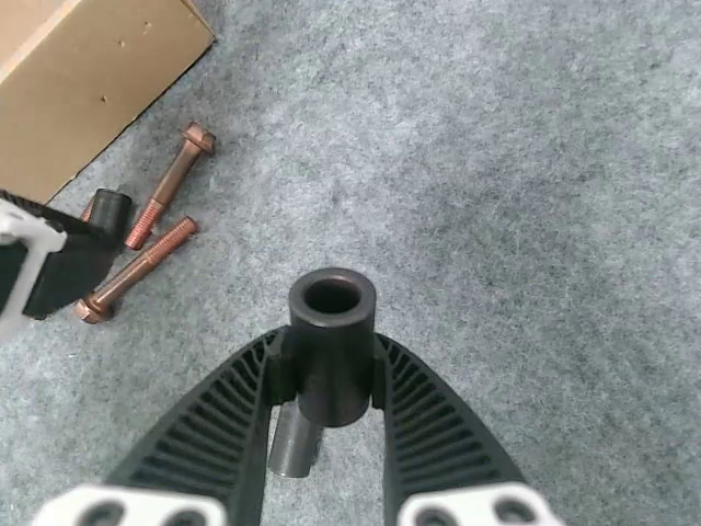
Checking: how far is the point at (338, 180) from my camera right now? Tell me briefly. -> The depth is 24.0 centimeters.
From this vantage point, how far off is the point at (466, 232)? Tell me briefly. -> It's about 21.5 centimeters away.
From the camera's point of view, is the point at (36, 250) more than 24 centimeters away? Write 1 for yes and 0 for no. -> 0
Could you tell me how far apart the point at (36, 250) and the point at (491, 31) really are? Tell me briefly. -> It's about 20.9 centimeters.
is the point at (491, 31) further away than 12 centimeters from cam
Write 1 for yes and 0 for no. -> 1
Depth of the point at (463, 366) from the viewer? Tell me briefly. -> Depth: 20.3 centimeters.
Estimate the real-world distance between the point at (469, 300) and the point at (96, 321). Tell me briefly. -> roughly 19.0 centimeters
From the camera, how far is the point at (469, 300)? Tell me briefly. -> Estimated at 20.8 centimeters.
